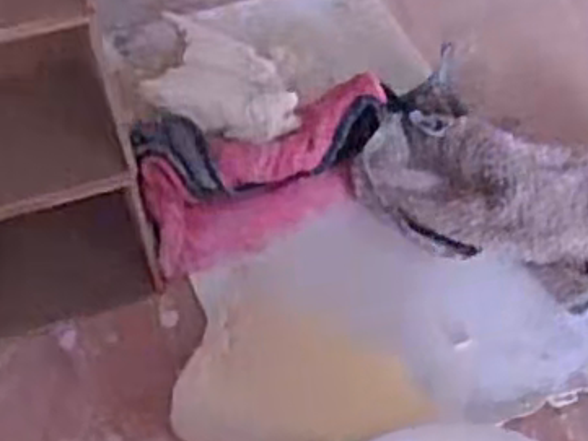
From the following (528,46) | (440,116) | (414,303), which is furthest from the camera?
(528,46)

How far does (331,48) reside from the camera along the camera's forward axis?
0.781m

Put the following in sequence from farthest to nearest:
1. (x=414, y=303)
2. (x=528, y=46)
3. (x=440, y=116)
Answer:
(x=528, y=46), (x=440, y=116), (x=414, y=303)

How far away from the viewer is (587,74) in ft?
2.527

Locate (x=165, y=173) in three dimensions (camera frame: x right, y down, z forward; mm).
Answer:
(-80, -29, 657)

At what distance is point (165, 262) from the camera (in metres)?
0.645

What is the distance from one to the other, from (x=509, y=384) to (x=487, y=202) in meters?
0.124

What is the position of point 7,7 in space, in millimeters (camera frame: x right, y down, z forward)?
(-126, -95, 479)

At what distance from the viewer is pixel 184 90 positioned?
67.7cm

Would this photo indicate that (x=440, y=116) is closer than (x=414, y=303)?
No

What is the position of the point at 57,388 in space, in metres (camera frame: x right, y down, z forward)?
(-0.138, 0.100, 0.611)

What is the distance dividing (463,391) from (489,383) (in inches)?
0.68

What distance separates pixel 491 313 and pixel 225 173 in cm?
19.6

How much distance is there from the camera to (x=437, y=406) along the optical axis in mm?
583

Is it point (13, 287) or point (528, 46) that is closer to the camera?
point (13, 287)

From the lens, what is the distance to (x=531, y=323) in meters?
0.612

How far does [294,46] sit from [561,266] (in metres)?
0.277

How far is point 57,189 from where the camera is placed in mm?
563

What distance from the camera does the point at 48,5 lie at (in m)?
0.476

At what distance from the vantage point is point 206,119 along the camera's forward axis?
2.221 ft

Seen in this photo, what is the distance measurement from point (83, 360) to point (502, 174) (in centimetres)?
29.0

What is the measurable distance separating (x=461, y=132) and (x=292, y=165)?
0.116 meters
